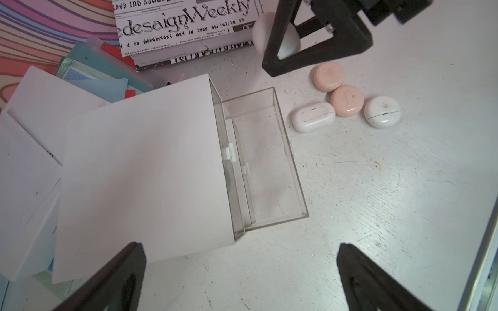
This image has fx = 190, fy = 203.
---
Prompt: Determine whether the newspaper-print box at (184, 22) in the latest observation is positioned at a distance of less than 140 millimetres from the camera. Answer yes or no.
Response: No

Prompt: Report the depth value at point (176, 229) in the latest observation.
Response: 161 millimetres

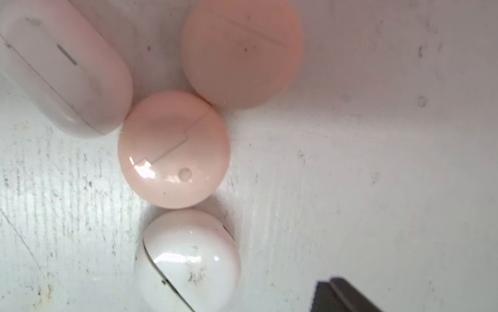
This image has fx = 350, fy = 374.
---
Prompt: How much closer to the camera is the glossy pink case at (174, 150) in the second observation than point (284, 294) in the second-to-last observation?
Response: 119 millimetres

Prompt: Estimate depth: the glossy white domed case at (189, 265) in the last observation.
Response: 162 millimetres

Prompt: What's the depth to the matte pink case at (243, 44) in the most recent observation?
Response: 136 millimetres

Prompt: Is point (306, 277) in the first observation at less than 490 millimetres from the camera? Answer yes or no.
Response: Yes

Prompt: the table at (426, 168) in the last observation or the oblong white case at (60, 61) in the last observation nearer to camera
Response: The oblong white case

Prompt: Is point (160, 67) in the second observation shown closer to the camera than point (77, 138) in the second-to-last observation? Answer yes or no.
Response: Yes

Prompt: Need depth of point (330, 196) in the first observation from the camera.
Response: 282 millimetres

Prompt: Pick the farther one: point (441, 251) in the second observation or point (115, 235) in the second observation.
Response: Point (441, 251) in the second observation

